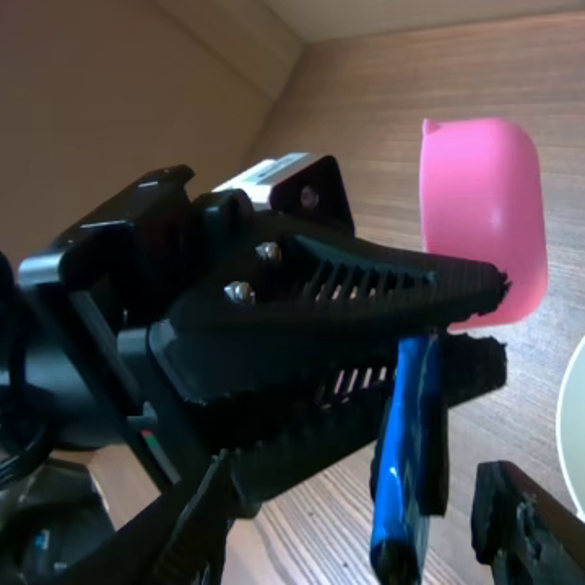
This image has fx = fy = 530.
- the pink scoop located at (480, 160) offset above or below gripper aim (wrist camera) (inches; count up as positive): +1.7
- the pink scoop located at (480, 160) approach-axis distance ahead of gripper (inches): 3.2
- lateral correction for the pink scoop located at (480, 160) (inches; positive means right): +1.3
